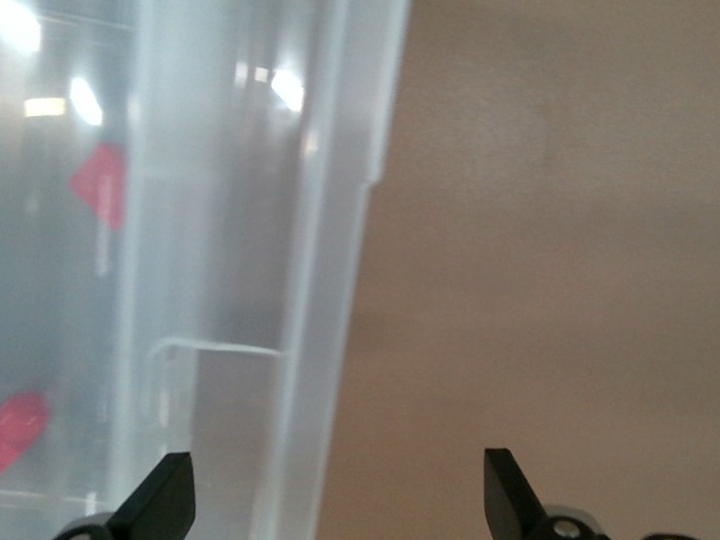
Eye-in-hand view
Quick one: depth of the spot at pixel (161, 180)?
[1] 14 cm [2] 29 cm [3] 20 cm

[2] 29 cm

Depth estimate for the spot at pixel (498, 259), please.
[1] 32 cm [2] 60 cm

[1] 32 cm

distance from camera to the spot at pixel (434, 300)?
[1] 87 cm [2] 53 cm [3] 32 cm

[3] 32 cm

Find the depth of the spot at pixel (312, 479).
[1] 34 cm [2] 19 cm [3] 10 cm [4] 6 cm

[1] 34 cm

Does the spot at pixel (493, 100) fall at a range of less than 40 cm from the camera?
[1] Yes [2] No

[1] Yes

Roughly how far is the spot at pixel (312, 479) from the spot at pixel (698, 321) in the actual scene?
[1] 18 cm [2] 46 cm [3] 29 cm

[3] 29 cm

